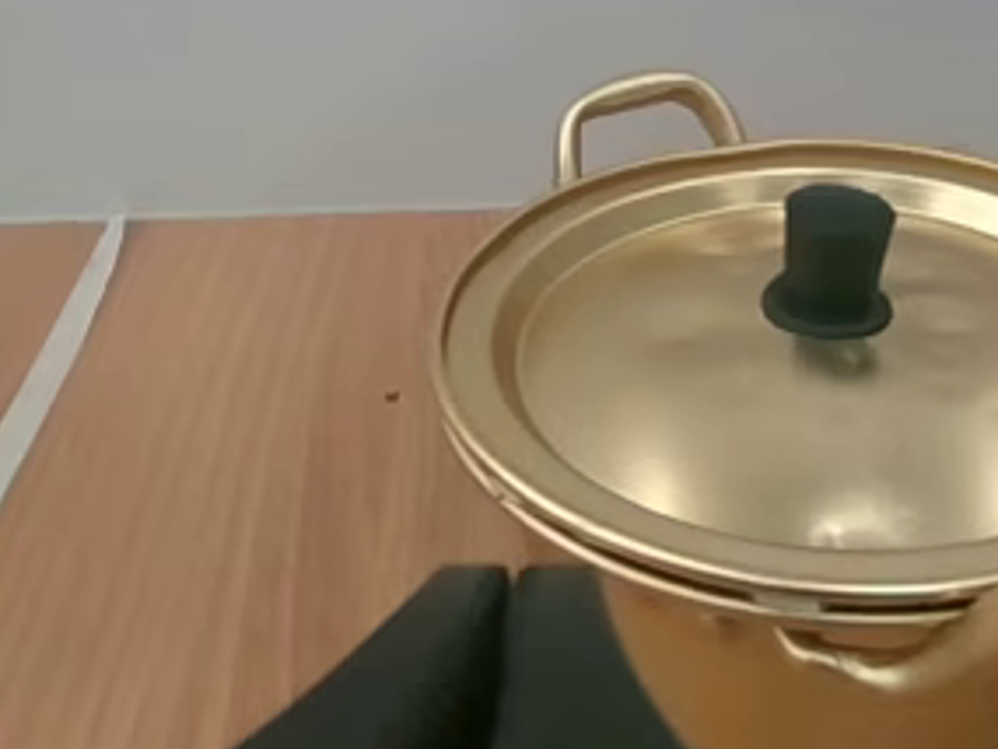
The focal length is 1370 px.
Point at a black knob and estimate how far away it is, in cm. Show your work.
Position in the image: (828, 292)
Endpoints: (826, 338), (832, 187)
Size in pixels = sqrt((832 - 826)^2 + (338 - 187)^2) = 151 px
Physical size: about 3.1 cm
Depth = focal length * physical size / size in pixels = 1370 * 3.1 / 151 = 28.1 cm
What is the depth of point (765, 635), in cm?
23.4
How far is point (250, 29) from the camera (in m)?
0.459
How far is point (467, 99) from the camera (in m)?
0.478
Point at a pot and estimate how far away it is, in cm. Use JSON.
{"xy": [884, 414], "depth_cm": 26.1}
